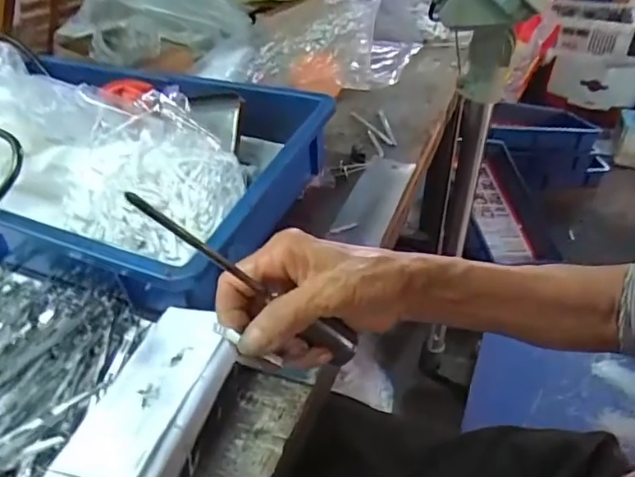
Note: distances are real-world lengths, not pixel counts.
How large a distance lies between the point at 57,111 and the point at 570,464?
0.549 meters

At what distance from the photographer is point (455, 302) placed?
1.101ft

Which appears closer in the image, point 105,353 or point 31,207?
point 105,353

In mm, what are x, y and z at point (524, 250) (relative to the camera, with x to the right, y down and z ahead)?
(605, 35, 1524)

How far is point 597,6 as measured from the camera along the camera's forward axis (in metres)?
2.247

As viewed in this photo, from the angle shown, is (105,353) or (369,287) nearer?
(369,287)

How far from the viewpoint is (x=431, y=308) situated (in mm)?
333

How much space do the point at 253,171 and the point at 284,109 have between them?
8.7 centimetres

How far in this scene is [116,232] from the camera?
0.461 meters

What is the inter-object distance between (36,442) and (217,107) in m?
0.385

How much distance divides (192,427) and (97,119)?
1.152 ft

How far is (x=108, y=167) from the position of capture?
1.633 ft

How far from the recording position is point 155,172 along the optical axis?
494 millimetres

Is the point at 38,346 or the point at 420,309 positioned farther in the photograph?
the point at 38,346

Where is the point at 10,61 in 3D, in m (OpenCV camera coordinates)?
(-0.297, -0.172, 0.552)

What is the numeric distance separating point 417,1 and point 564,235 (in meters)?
1.007

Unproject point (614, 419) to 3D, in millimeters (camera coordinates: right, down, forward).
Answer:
(566, 344, 978)

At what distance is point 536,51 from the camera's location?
2.107m

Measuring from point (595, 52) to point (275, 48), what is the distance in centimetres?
196.3

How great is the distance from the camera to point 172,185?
490 mm

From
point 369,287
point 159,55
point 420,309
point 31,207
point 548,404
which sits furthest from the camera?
point 548,404

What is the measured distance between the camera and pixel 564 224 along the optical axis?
172.2 centimetres

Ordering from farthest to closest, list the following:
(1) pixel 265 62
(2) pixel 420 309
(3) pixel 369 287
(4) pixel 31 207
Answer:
(1) pixel 265 62 > (4) pixel 31 207 > (2) pixel 420 309 > (3) pixel 369 287
